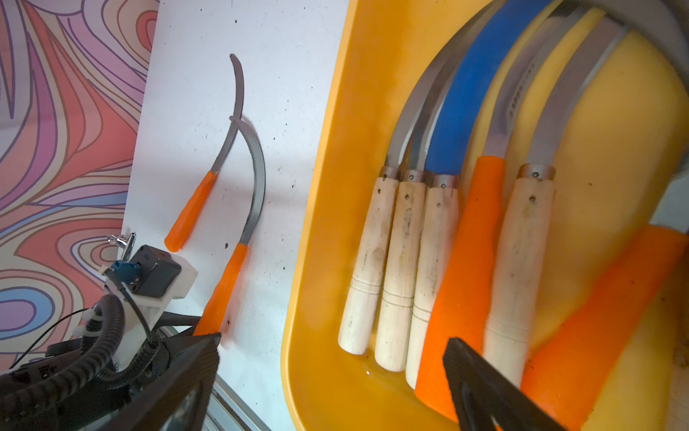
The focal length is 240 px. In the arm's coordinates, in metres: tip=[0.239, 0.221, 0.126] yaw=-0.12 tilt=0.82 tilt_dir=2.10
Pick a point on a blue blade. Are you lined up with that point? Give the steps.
Blue blade: at (513, 18)
Spot straight below the gripper: (404, 310)
Error right in the image: about 0.079 m
Error up in the image: about 0.185 m
Image right, in the arm's axes = (cos(yaw), sin(yaw)) = (cos(-0.12), sin(-0.12)) = (0.993, -0.120)
Image up, in the arm's axes = (-sin(yaw), cos(yaw)) = (0.120, 0.993)
Move = error right * image right + error up * image up = 0.079 * (0.993, -0.120) + 0.185 * (0.120, 0.993) = (0.101, 0.174) m
Target = tip + move = (0.239, 0.221) + (0.101, 0.174) = (0.340, 0.395) m
Length of the move = sqrt(0.101^2 + 0.174^2) = 0.201 m
Lined up (within 0.02 m)? 0.201 >= 0.02, so no
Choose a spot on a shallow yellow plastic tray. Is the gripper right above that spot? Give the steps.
Shallow yellow plastic tray: at (618, 119)
Spot straight below the gripper: (404, 310)
Error right in the image: about 0.122 m
Error up in the image: about 0.109 m
Image right, in the arm's axes = (cos(yaw), sin(yaw)) = (cos(-0.12), sin(-0.12)) = (0.993, -0.120)
Image up, in the arm's axes = (-sin(yaw), cos(yaw)) = (0.120, 0.993)
Move = error right * image right + error up * image up = 0.122 * (0.993, -0.120) + 0.109 * (0.120, 0.993) = (0.134, 0.094) m
Target = tip + move = (0.239, 0.221) + (0.134, 0.094) = (0.373, 0.315) m
Length of the move = sqrt(0.134^2 + 0.094^2) = 0.164 m
Lined up (within 0.02 m)? 0.164 >= 0.02, so no
